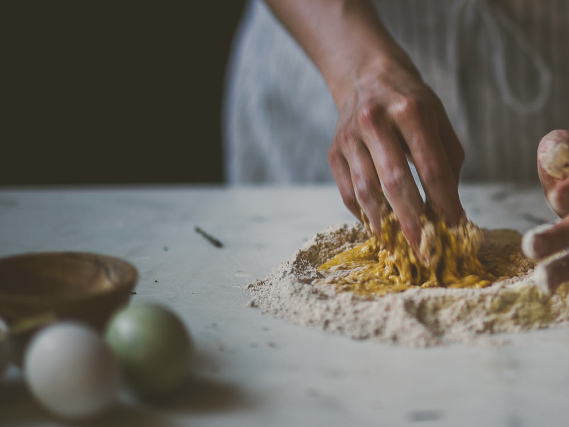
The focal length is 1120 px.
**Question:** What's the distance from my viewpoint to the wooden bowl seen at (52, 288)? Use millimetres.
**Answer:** 642 mm

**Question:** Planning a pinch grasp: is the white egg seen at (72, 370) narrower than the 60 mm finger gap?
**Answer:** Yes

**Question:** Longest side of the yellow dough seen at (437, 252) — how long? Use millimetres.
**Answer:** 134 mm

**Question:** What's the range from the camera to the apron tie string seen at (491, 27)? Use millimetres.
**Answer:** 1012 mm

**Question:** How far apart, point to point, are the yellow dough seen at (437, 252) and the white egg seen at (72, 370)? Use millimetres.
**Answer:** 250 mm

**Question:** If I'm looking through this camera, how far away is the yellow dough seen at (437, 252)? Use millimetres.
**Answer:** 725 mm

